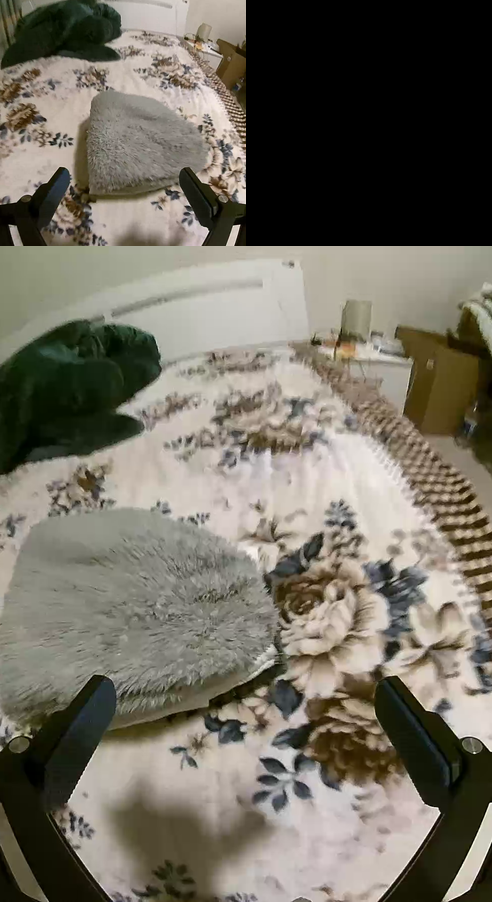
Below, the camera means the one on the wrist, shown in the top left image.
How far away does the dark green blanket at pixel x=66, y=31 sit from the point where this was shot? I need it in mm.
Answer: 797 mm from the camera.
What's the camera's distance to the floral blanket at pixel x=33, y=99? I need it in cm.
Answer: The floral blanket at pixel x=33, y=99 sits about 59.4 cm away.
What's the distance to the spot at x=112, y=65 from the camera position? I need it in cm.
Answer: Around 87.6 cm.
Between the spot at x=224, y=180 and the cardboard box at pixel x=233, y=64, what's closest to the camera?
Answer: That's the spot at x=224, y=180.
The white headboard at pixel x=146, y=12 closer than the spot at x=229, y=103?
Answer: no
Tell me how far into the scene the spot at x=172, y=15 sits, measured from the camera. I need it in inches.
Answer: It's 49.6 in away.
